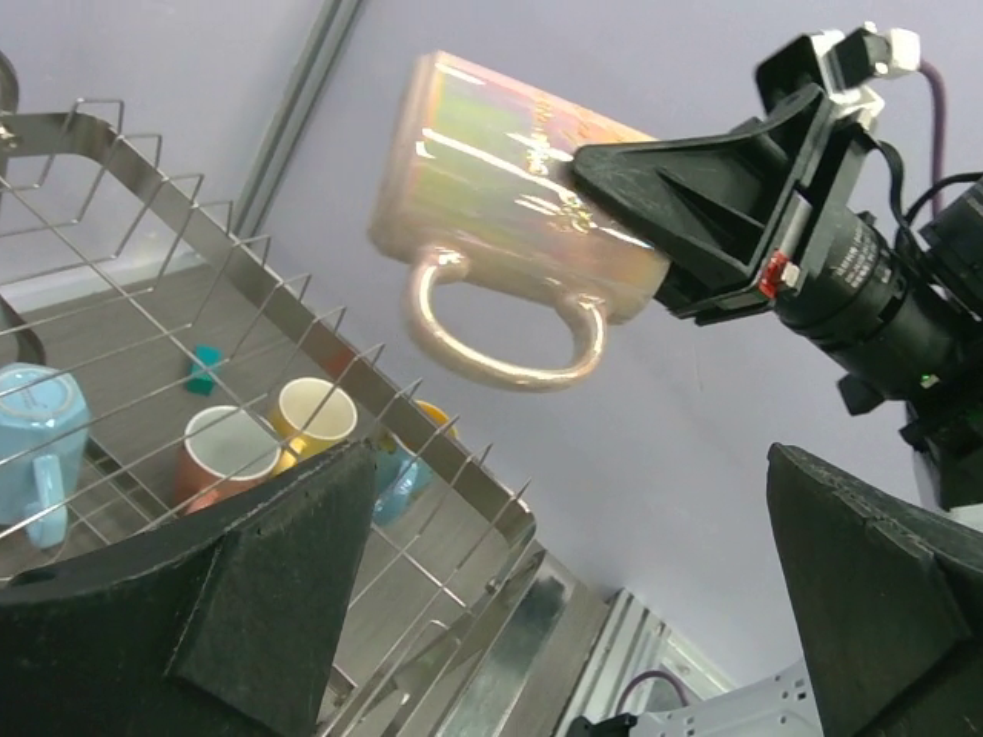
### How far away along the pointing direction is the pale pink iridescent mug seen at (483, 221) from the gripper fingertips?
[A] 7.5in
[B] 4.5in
[B] 4.5in

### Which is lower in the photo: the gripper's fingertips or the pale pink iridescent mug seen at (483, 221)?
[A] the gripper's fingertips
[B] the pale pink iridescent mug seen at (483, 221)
[A] the gripper's fingertips

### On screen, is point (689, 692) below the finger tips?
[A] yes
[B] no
[A] yes

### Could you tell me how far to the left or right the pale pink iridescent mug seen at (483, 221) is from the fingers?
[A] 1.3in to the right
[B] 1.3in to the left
[B] 1.3in to the left

